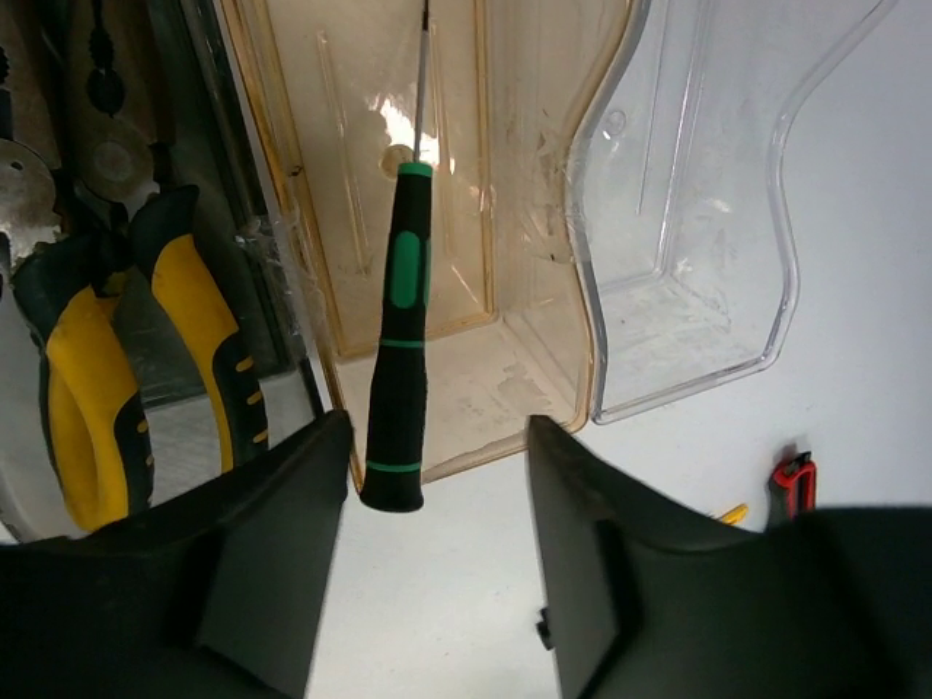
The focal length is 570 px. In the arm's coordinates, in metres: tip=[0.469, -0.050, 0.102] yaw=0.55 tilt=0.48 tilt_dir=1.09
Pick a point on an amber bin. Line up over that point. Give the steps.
Amber bin: at (452, 379)
Where the gripper would land: (361, 292)
Gap right in the picture ≈ 0.024 m
Gap up in the picture ≈ -0.029 m
Picture right, in the arm's axes = (cos(yaw), sin(yaw)) = (cos(0.55), sin(0.55)) = (0.853, 0.523)
Picture up, in the arm's axes = (-sin(yaw), cos(yaw)) = (-0.523, 0.853)
Move = gap right * picture right + gap up * picture up = 0.024 * (0.853, 0.523) + (-0.029) * (-0.523, 0.853) = (0.036, -0.012) m
Target = tip + move = (0.469, -0.050) + (0.036, -0.012) = (0.505, -0.062) m
Distance to move = sqrt(0.036^2 + (-0.012)^2) = 0.038 m
Lined up to begin with (within 0.02 m)? 0.038 >= 0.02, so no
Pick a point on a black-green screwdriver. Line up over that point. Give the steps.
Black-green screwdriver: at (398, 350)
Where the gripper would land: (361, 292)
Gap right in the picture ≈ -0.008 m (as if seen from straight overhead; perspective puts the point's pixel right of the landing spot)
Gap up in the picture ≈ 0.022 m (as if seen from straight overhead; perspective puts the point's pixel below the landing spot)
Picture right, in the arm's axes = (cos(yaw), sin(yaw)) = (cos(0.55), sin(0.55)) = (0.853, 0.523)
Picture up, in the arm's axes = (-sin(yaw), cos(yaw)) = (-0.523, 0.853)
Move = gap right * picture right + gap up * picture up = -0.008 * (0.853, 0.523) + 0.022 * (-0.523, 0.853) = (-0.018, 0.015) m
Target = tip + move = (0.469, -0.050) + (-0.018, 0.015) = (0.451, -0.035) m
Distance to move = sqrt((-0.018)^2 + 0.015^2) = 0.023 m
Lined up to begin with (within 0.02 m)? 0.023 >= 0.02, so no
